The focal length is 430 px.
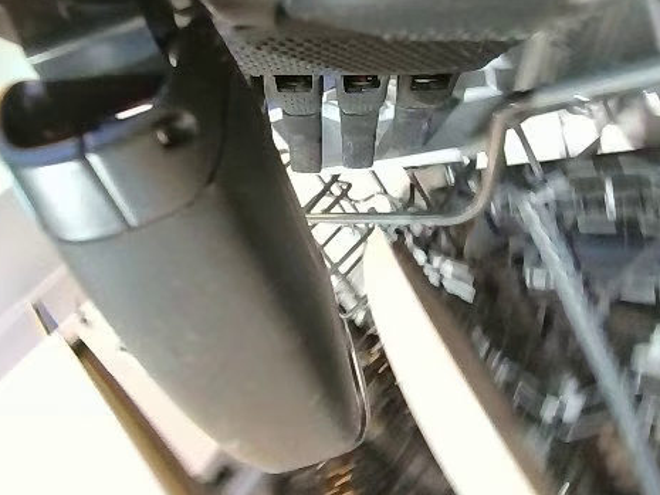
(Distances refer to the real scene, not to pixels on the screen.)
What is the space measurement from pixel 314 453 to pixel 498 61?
159 mm

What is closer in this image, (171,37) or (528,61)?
(171,37)

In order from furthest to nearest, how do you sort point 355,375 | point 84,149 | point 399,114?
point 399,114, point 355,375, point 84,149

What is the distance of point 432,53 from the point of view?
7.6 cm

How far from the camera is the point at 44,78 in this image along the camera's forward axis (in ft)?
0.176

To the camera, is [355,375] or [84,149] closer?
[84,149]

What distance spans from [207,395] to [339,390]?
25mm

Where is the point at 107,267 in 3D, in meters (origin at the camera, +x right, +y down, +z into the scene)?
(-0.032, 0.003, 0.062)

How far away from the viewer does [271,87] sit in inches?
3.89

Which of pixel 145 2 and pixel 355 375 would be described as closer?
pixel 145 2

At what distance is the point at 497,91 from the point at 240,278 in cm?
17.1

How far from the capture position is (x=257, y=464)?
0.320ft

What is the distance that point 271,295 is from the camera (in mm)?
65

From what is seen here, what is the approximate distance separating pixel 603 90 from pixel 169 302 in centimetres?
19.9

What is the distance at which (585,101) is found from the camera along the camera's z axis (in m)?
0.196

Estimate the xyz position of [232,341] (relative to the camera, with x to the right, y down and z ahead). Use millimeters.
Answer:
(-15, 14, 65)

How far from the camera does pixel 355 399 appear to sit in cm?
9.1

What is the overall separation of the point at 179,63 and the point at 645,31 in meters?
0.173

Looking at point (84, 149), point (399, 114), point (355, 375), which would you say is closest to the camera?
point (84, 149)

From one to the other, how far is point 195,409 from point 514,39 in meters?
0.086

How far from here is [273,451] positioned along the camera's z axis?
9.2cm

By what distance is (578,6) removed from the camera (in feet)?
0.194

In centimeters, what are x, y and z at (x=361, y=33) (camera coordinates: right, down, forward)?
(0.5, -3.2, 6.4)
